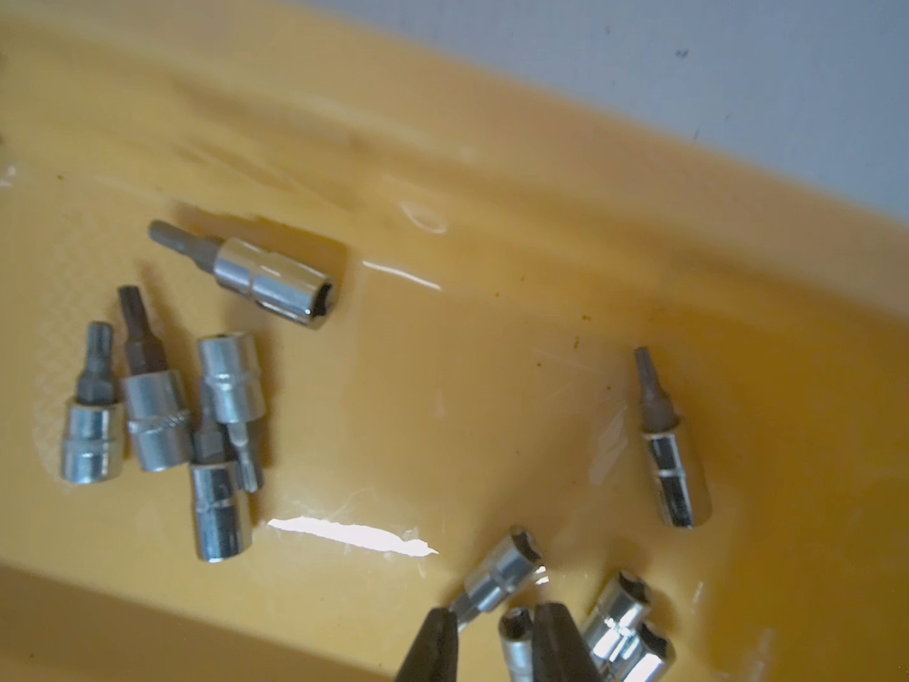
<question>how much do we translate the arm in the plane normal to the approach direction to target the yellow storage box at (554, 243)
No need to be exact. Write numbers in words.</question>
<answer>Right two centimetres, up seven centimetres.</answer>
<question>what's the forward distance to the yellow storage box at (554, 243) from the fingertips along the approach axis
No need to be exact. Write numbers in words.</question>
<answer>Three centimetres.</answer>
